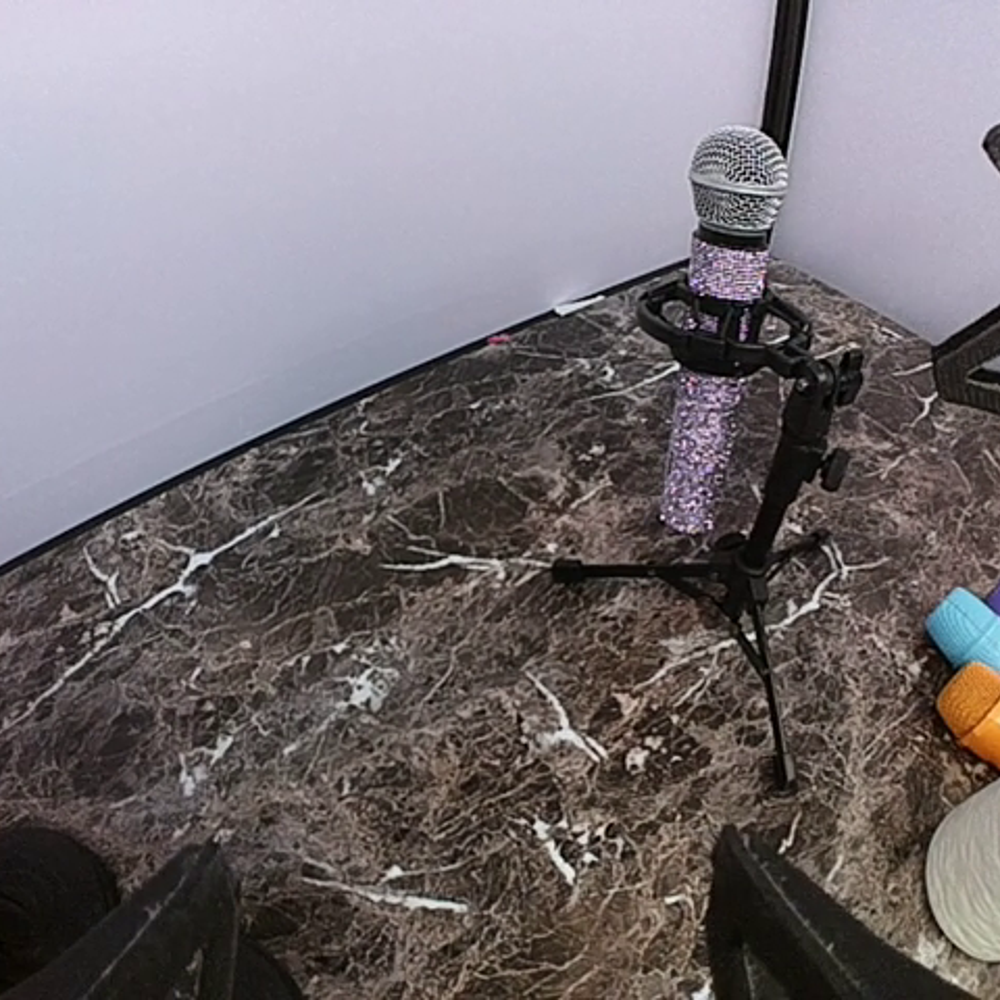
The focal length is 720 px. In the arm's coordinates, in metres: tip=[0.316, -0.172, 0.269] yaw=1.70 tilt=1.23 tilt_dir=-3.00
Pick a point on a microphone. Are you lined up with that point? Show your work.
Microphone: pixel (738, 167)
Spot straight below the gripper: below the image
Gap right in the image ≈ 0.130 m
Gap up in the image ≈ 0.291 m
Image right, in the arm's axes = (cos(yaw), sin(yaw)) = (cos(1.70), sin(1.70)) = (-0.129, 0.992)
Image up, in the arm's axes = (-sin(yaw), cos(yaw)) = (-0.992, -0.129)
Move = gap right * image right + gap up * image up = 0.130 * (-0.129, 0.992) + 0.291 * (-0.992, -0.129) = (-0.305, 0.091) m
Target = tip + move = (0.316, -0.172) + (-0.305, 0.091) = (0.011, -0.081) m
Length of the move = sqrt((-0.305)^2 + 0.091^2) = 0.318 m
Lined up (within 0.02 m)? 0.318 >= 0.02, so no
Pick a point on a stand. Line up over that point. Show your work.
Stand: pixel (734, 578)
Spot straight below the gripper: below the image
Gap right in the image ≈ 0.150 m
Gap up in the image ≈ 0.224 m
Image right, in the arm's axes = (cos(yaw), sin(yaw)) = (cos(1.70), sin(1.70)) = (-0.129, 0.992)
Image up, in the arm's axes = (-sin(yaw), cos(yaw)) = (-0.992, -0.129)
Move = gap right * image right + gap up * image up = 0.150 * (-0.129, 0.992) + 0.224 * (-0.992, -0.129) = (-0.242, 0.120) m
Target = tip + move = (0.316, -0.172) + (-0.242, 0.120) = (0.074, -0.052) m
Length of the move = sqrt((-0.242)^2 + 0.120^2) = 0.270 m
Already lined up (within 0.02 m)? 0.270 >= 0.02, so no
